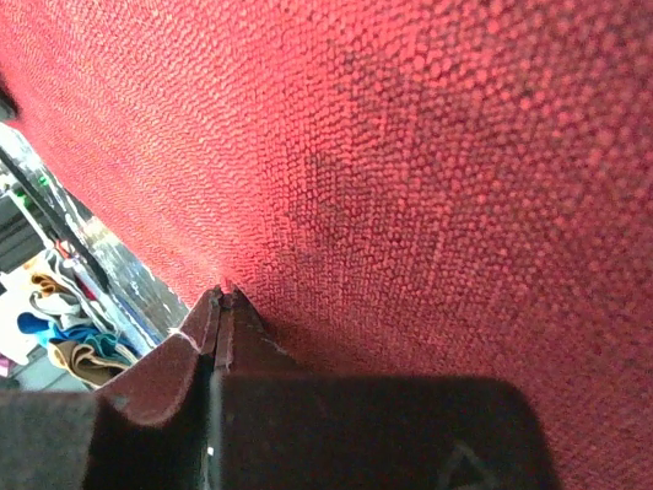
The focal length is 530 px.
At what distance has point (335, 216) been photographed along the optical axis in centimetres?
9.2

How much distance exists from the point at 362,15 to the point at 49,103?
158mm

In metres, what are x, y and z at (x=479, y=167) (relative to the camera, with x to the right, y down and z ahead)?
(0.018, -0.009, 0.065)

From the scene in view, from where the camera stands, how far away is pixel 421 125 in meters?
0.067

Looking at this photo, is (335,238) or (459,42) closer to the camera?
(459,42)

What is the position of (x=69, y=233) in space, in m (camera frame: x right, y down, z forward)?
(-0.224, -0.009, 0.437)

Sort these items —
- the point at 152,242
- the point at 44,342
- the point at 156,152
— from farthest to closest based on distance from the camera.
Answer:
the point at 44,342, the point at 152,242, the point at 156,152

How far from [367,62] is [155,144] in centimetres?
8.0

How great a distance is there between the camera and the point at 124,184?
169 millimetres

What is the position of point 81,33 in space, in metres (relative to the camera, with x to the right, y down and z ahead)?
(-0.058, -0.050, 0.119)

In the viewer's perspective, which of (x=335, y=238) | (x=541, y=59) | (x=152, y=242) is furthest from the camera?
(x=152, y=242)

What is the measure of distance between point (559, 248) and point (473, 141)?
0.052 ft

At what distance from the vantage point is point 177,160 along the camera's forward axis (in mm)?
125

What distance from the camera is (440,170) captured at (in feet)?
0.228

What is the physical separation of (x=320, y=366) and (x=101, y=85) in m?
0.093

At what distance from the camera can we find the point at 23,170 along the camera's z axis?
1.429ft

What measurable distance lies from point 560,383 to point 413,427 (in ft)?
0.183

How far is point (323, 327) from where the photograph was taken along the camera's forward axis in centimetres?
12.2

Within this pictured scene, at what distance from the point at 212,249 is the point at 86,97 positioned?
0.059 m

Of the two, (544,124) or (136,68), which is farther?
(136,68)

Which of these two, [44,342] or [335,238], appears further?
[44,342]

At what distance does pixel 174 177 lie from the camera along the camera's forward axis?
0.132 m

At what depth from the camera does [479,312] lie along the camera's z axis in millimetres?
83
